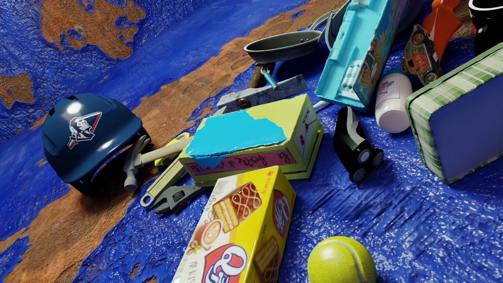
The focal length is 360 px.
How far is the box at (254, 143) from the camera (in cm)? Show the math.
Endpoints: (181, 163), (324, 128)
Actual size ≈ 24.6 cm
Size in pixels = √((324 - 181)² + (163 - 128)²) = 147 px
Distance from the camera = focal length × actual size / size in pixels = 360 × 24.6 / 147 = 60.2 cm
